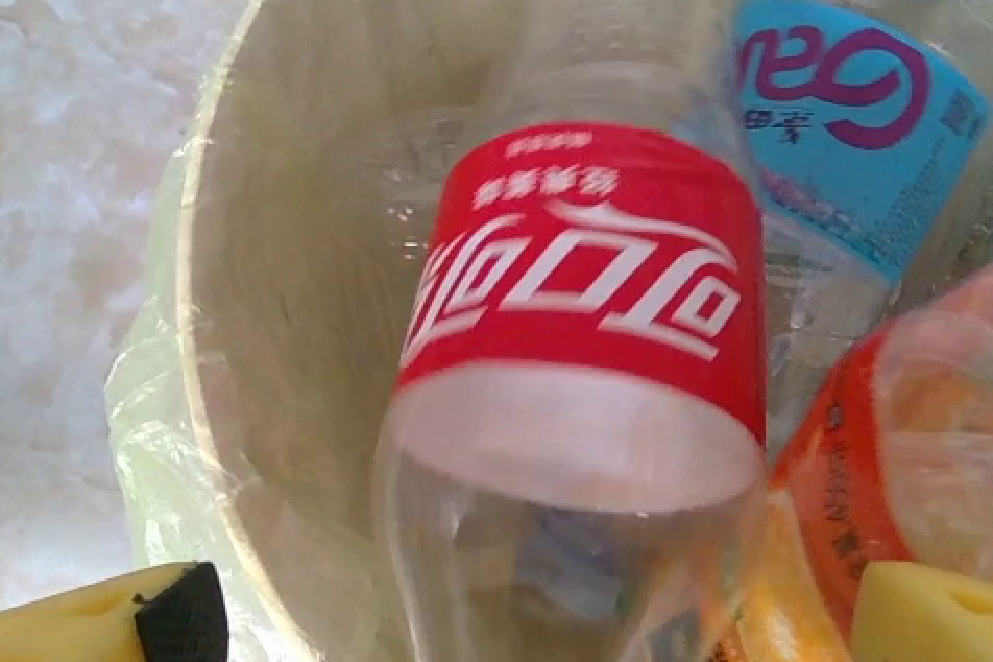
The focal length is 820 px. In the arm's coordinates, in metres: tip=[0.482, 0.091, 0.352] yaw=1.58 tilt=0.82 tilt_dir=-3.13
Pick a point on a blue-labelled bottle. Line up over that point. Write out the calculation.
Blue-labelled bottle: pixel (860, 117)
Spot straight below the gripper: (539, 603)
Gap right in the picture ~ 0.069 m
Gap up in the picture ~ 0.094 m
Picture right, in the arm's axes = (cos(yaw), sin(yaw)) = (cos(1.58), sin(1.58)) = (-0.009, 1.000)
Picture up, in the arm's axes = (-sin(yaw), cos(yaw)) = (-1.000, -0.009)
Move = gap right * picture right + gap up * picture up = 0.069 * (-0.009, 1.000) + 0.094 * (-1.000, -0.009) = (-0.095, 0.068) m
Goal = tip + move = (0.482, 0.091) + (-0.095, 0.068) = (0.387, 0.159) m
Distance to move = sqrt((-0.095)**2 + 0.068**2) = 0.117 m
Lined up before the move (within 0.02 m)? 0.117 >= 0.02, so no
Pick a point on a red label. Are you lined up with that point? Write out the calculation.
Red label: pixel (587, 295)
Spot straight below the gripper: (539, 603)
Gap right in the picture ~ 0.007 m
Gap up in the picture ~ 0.039 m
Picture right, in the arm's axes = (cos(yaw), sin(yaw)) = (cos(1.58), sin(1.58)) = (-0.009, 1.000)
Picture up, in the arm's axes = (-sin(yaw), cos(yaw)) = (-1.000, -0.009)
Move = gap right * picture right + gap up * picture up = 0.007 * (-0.009, 1.000) + 0.039 * (-1.000, -0.009) = (-0.039, 0.007) m
Goal = tip + move = (0.482, 0.091) + (-0.039, 0.007) = (0.443, 0.098) m
Distance to move = sqrt((-0.039)**2 + 0.007**2) = 0.040 m
Lined up (within 0.02 m)? 0.040 >= 0.02, so no
